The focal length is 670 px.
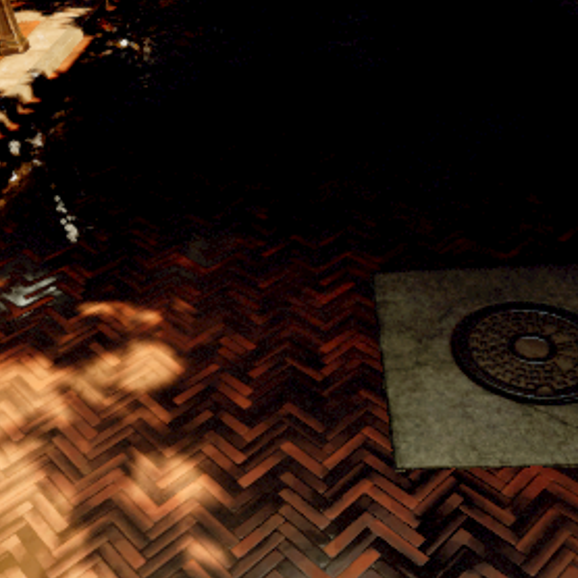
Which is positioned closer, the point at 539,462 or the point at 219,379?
the point at 539,462

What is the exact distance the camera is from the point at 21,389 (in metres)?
4.64

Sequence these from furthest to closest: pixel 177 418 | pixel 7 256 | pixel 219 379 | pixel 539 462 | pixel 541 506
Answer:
pixel 7 256
pixel 219 379
pixel 177 418
pixel 539 462
pixel 541 506

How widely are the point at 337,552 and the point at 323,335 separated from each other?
182 centimetres

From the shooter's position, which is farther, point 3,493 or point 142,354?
point 142,354

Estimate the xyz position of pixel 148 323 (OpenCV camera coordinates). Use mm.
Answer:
(-1102, 301, 5180)

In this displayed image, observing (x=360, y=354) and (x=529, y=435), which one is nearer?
(x=529, y=435)

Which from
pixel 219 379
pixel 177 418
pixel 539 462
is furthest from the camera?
pixel 219 379

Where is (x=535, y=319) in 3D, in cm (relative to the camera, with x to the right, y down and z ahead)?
(179, 25, 488)

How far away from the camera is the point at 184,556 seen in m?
3.45

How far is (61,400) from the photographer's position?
4.53 metres

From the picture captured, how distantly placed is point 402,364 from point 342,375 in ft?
1.39

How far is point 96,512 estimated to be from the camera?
3.73 metres

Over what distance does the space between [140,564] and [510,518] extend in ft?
6.62

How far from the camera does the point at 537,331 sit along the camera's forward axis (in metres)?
4.77

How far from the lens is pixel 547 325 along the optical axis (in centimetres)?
481

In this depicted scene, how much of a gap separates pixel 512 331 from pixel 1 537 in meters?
3.61

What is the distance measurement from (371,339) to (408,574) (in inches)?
74.4

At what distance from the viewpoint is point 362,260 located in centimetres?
568

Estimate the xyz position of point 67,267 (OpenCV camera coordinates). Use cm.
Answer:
(-198, -16, 594)

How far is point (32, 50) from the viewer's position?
11074mm

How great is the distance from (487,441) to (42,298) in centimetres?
374

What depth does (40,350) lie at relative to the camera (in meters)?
5.00
